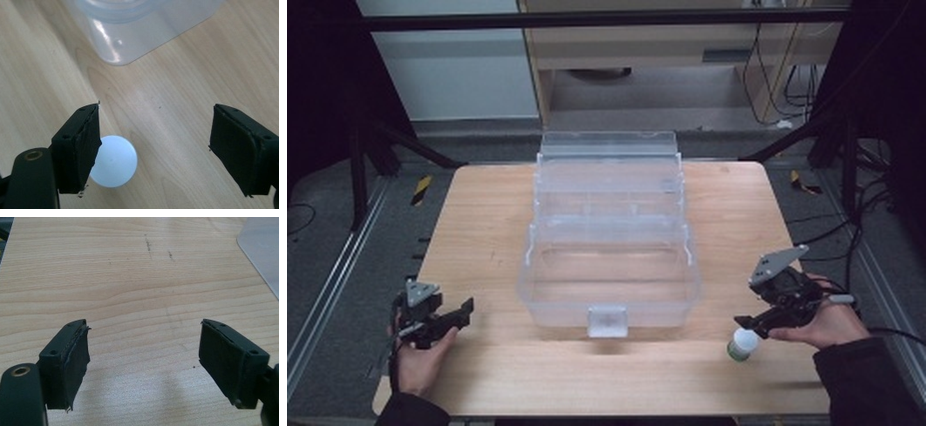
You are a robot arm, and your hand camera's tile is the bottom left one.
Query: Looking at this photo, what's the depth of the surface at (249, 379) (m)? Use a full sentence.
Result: Relative to the camera, the surface at (249, 379) sits at a depth of 0.073 m.
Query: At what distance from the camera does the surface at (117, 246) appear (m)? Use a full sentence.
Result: Relative to the camera, the surface at (117, 246) sits at a depth of 0.202 m.
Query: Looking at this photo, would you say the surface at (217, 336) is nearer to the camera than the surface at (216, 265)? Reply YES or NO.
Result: YES
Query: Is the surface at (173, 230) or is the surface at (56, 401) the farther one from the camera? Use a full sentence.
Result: For the surface at (173, 230) versus the surface at (56, 401), the deeper object is the surface at (173, 230).
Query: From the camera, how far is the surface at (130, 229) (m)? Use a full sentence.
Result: The camera is separated from the surface at (130, 229) by 0.221 m.
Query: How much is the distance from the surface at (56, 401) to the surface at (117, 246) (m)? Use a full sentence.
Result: The segment joining the surface at (56, 401) and the surface at (117, 246) has a length of 0.173 m.
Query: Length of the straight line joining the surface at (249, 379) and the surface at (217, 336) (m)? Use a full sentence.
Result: The surface at (217, 336) lies at a distance from the surface at (249, 379) of about 0.021 m.
